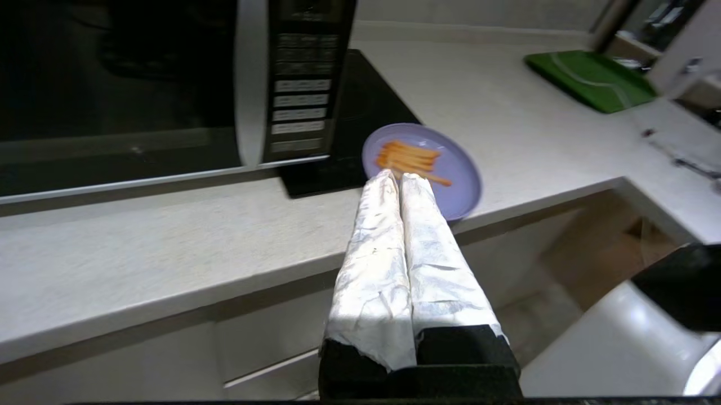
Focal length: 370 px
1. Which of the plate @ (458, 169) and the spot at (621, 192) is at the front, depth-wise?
the plate @ (458, 169)
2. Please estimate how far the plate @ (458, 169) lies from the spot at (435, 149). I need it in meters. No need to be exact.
0.06 m
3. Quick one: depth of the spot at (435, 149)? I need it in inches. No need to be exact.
25 in
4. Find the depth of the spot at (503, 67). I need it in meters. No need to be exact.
1.01 m
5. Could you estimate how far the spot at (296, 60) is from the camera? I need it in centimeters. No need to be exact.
42 cm
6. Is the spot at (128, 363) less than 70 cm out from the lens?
yes
